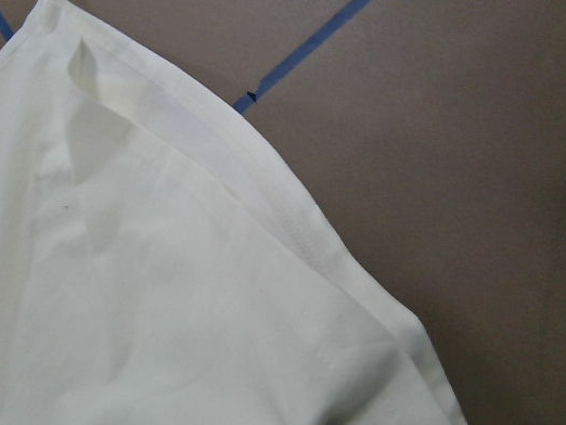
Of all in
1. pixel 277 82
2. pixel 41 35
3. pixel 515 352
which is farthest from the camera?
pixel 41 35

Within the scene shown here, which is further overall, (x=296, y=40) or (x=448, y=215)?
(x=296, y=40)

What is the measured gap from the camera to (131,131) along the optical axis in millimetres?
336

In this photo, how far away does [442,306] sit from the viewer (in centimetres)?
27.7

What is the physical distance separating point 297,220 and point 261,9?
17.9 centimetres

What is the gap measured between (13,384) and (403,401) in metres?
0.274

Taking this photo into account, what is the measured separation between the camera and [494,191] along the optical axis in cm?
28.1

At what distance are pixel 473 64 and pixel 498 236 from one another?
104mm

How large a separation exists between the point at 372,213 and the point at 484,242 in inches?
2.45

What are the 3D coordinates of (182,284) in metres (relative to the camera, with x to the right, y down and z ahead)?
(-0.057, 0.041, 0.285)

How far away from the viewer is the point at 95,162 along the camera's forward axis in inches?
13.40

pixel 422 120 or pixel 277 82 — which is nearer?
pixel 422 120

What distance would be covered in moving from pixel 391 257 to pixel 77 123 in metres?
0.239

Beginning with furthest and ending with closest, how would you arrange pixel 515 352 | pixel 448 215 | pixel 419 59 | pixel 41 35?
1. pixel 41 35
2. pixel 419 59
3. pixel 448 215
4. pixel 515 352

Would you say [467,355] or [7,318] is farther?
[7,318]

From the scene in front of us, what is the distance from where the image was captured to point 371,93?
1.038 ft

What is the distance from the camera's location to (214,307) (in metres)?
0.266

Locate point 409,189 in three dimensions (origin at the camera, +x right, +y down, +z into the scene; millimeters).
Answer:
(73, -14, 295)

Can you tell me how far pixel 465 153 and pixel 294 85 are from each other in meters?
0.118

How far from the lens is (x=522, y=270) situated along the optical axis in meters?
0.269

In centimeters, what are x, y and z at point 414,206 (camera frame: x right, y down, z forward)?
(7.5, -0.3, 29.2)

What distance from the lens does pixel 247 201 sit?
281 millimetres

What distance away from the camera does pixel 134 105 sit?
343mm
